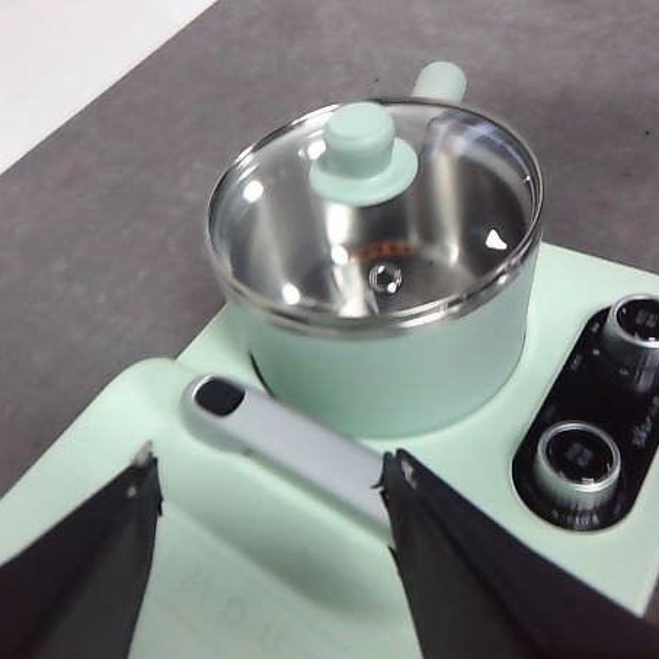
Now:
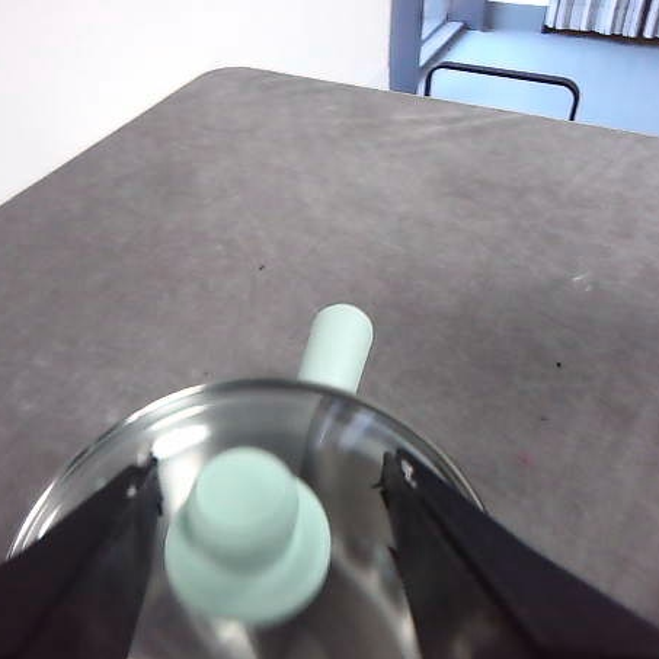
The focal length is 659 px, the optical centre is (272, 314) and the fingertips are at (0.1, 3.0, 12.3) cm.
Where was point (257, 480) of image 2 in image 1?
[370, 115]
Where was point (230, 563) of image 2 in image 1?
[350, 171]
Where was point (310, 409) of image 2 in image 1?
[425, 121]
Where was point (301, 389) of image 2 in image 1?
[414, 103]
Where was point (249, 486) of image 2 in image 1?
[365, 114]
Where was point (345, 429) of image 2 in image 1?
[457, 139]
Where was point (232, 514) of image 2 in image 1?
[354, 129]
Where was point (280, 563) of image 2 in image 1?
[382, 170]
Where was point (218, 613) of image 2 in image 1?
[341, 200]
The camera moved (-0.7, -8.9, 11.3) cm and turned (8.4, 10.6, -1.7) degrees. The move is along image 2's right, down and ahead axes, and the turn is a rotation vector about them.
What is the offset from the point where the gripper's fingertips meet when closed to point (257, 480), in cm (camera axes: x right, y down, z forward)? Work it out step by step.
Match in image 1: (370, 115)
Lens distortion: small
With the camera's turn undone = (370, 115) rotated by (-8.4, -10.6, 1.7) degrees = (250, 219)
Disparity in y = 219 - 480 = -261 px
Pixels from centre = 219 - 314 = -95 px
Depth = (focal length * move down - pixels from centre * move ahead) / disparity = (659 * (-8.9) - (-95) * 11.3) / (-261) = (-5865.1 - (-1073.5)) / (-261) = -4791.6 / (-261) = 18.4 cm
Right of the camera = (x - centre x) * depth / focal length = (257 - 272) * 18.4 / 659 = -0.4 cm
Down from the camera = (y - centre y) * depth / focal length = (480 - 314) * 18.4 / 659 = 4.6 cm
Offset = (right, down, depth) - fingertips = (-0.4, 4.6, 18.4) - (0.1, 3.0, 12.3) = (-0.5, 1.6, 6.1) cm
Is that point where the fingertips would close? no
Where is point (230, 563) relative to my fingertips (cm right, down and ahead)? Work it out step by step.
Match in image 1: (350, 171)
Lens distortion: small
With the camera's turn undone = (350, 171) rotated by (-8.4, -10.6, 1.7) degrees = (230, 271)
Disparity in y = 271 - 563 = -292 px
Pixels from centre = 271 - 314 = -43 px
Depth = (focal length * move down - pixels from centre * move ahead) / disparity = (659 * (-8.9) - (-43) * 11.3) / (-292) = (-5865.1 - (-485.9)) / (-292) = -5379.2 / (-292) = 18.4 cm
Right of the camera = (x - centre x) * depth / focal length = (230 - 272) * 18.4 / 659 = -1.2 cm
Down from the camera = (y - centre y) * depth / focal length = (563 - 314) * 18.4 / 659 = 7.0 cm
Offset = (right, down, depth) - fingertips = (-1.2, 7.0, 18.4) - (0.1, 3.0, 12.3) = (-1.3, 4.0, 6.1) cm
Is that point where the fingertips would close? no
